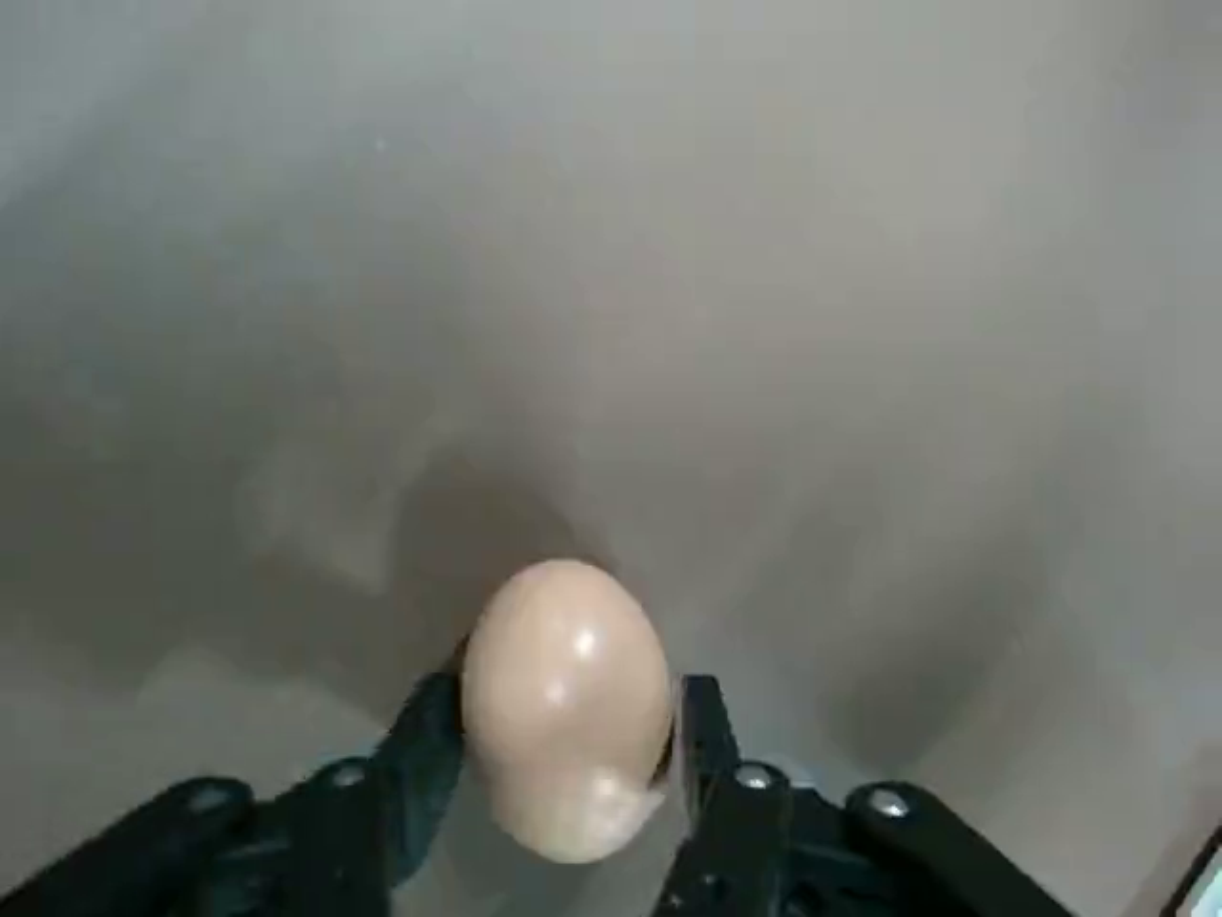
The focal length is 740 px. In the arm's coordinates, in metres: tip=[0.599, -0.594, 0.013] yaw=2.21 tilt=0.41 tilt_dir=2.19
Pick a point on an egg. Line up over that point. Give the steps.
Egg: pixel (566, 677)
Where the gripper would land: (575, 709)
Gap right in the picture ~ -0.008 m
Gap up in the picture ~ 0.016 m
Picture right, in the arm's axes = (cos(yaw), sin(yaw)) = (cos(2.21), sin(2.21)) = (-0.597, 0.803)
Picture up, in the arm's axes = (-sin(yaw), cos(yaw)) = (-0.803, -0.597)
Move = gap right * picture right + gap up * picture up = -0.008 * (-0.597, 0.803) + 0.016 * (-0.803, -0.597) = (-0.008, -0.016) m
Target = tip + move = (0.599, -0.594) + (-0.008, -0.016) = (0.591, -0.610) m
Distance to move = sqrt((-0.008)**2 + (-0.016)**2) = 0.018 m
Already lined up (within 0.02 m)? 0.018 < 0.02, so yes
